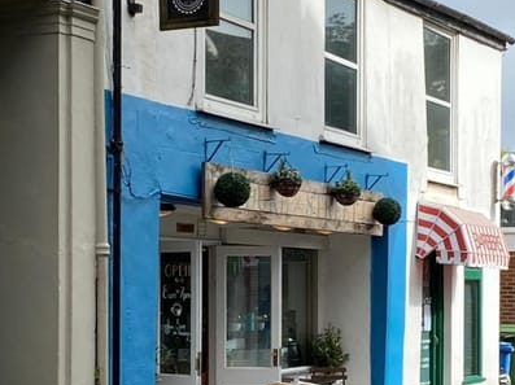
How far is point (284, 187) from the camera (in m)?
11.180
